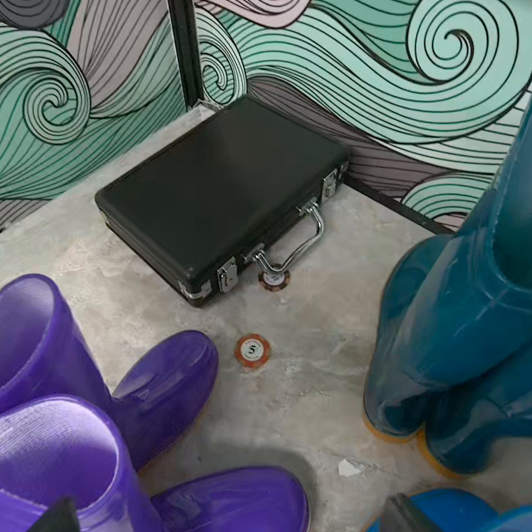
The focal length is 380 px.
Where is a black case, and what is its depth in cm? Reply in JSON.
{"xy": [216, 201], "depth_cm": 48.2}
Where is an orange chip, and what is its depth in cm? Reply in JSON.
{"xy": [252, 351], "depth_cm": 43.4}
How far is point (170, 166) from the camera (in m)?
0.523
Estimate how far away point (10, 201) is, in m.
0.635
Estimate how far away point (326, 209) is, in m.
0.547
